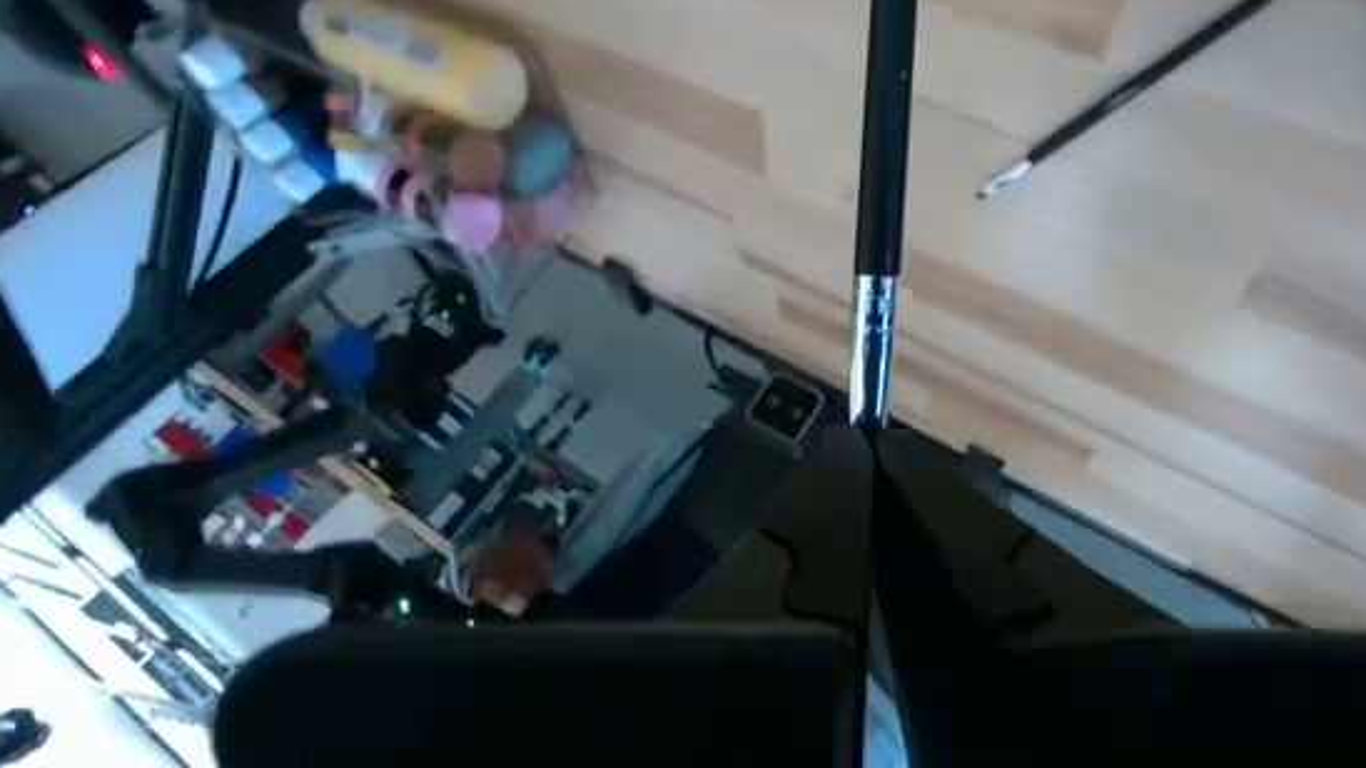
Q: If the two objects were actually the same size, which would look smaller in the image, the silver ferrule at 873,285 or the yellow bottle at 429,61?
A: the yellow bottle
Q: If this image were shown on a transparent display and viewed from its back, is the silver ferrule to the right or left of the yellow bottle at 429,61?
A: left
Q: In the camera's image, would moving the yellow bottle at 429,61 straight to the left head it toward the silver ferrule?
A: no
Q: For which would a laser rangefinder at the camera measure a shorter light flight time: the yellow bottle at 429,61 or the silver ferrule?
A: the silver ferrule
